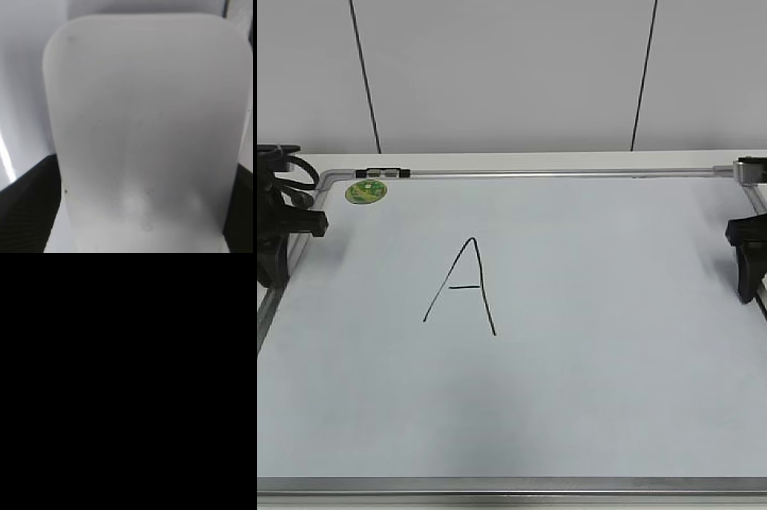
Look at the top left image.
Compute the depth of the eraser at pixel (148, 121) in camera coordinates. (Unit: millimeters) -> Roughly 87 millimeters.
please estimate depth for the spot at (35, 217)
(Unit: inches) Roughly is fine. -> Roughly 4 inches.
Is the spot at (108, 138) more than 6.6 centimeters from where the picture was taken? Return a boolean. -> true
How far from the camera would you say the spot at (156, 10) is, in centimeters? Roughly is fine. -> About 10 centimeters from the camera.
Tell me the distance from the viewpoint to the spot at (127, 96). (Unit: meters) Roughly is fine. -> Around 0.08 meters.
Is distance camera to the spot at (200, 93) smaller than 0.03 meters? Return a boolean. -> false
